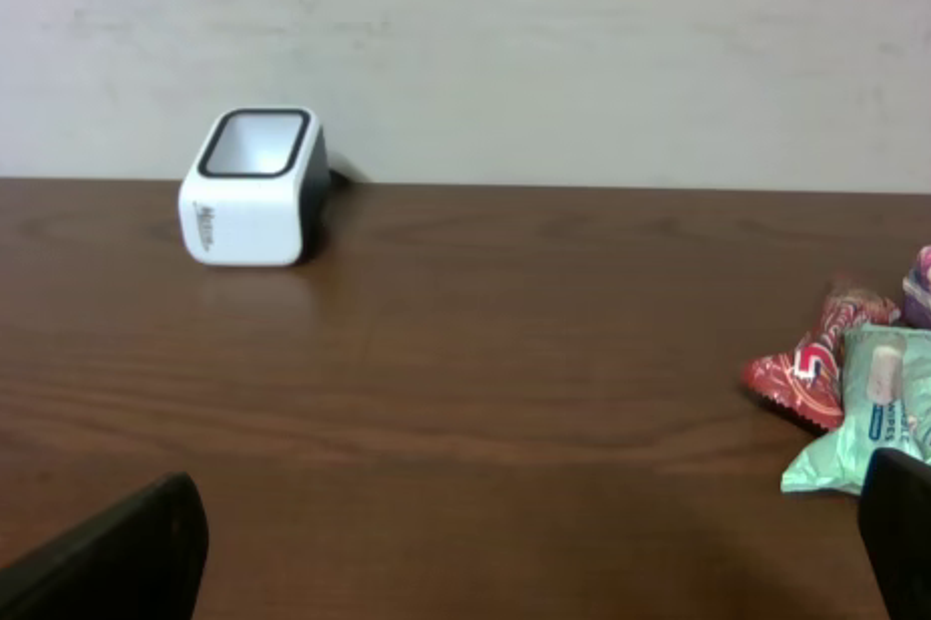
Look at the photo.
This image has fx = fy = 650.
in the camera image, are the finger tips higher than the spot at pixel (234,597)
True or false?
True
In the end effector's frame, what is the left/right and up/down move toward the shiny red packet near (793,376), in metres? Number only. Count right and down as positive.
(0.136, 0.104)
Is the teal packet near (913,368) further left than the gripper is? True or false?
False
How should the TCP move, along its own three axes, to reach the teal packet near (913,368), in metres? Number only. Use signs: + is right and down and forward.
(0.195, 0.100, 0.204)
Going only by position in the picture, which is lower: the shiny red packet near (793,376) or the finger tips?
The finger tips
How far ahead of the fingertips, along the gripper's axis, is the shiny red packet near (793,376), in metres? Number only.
0.204
